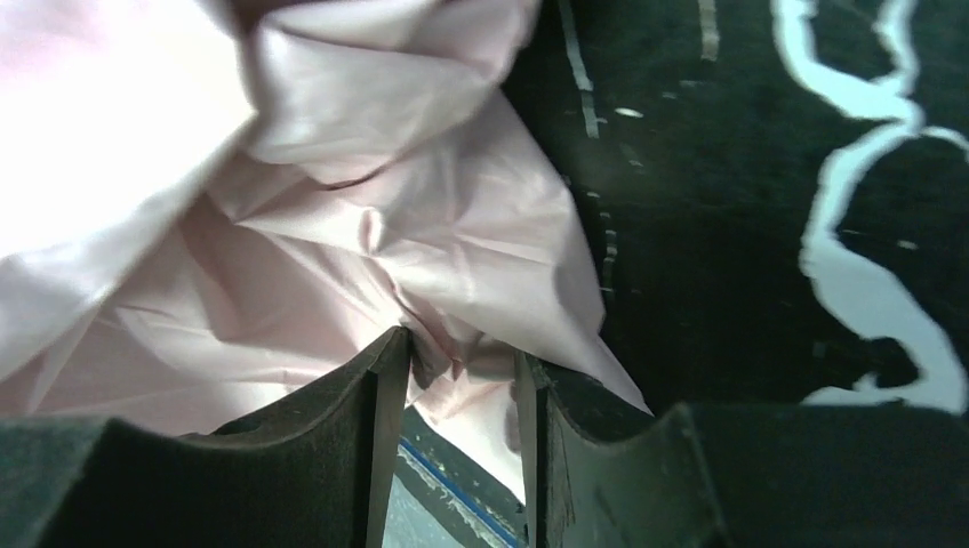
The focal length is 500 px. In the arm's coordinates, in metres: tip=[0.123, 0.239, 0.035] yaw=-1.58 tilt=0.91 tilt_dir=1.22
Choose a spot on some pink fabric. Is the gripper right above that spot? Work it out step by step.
Pink fabric: at (378, 228)
Spot straight below the gripper: (459, 337)
Offset right in the picture: about 0.000 m
Offset up in the picture: about 0.045 m
Picture right, in the arm's axes = (cos(yaw), sin(yaw)) = (cos(-1.58), sin(-1.58)) = (-0.009, -1.000)
Picture up, in the arm's axes = (-sin(yaw), cos(yaw)) = (1.000, -0.009)
Move = offset right * picture right + offset up * picture up = 0.000 * (-0.009, -1.000) + 0.045 * (1.000, -0.009) = (0.045, 0.000) m
Target = tip + move = (0.123, 0.239) + (0.045, 0.000) = (0.168, 0.239) m
Length of the move = sqrt(0.045^2 + 0.000^2) = 0.045 m
Lined up (within 0.02 m)? 0.045 >= 0.02, so no
